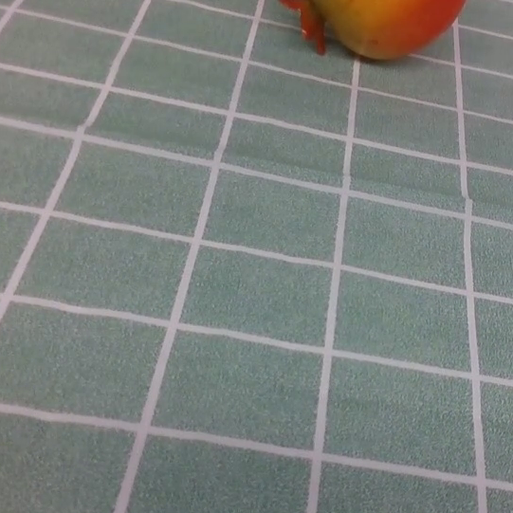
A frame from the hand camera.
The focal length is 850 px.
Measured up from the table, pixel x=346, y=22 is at 2.4cm.
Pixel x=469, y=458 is 0.0cm above the table.
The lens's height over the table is 20.4cm.
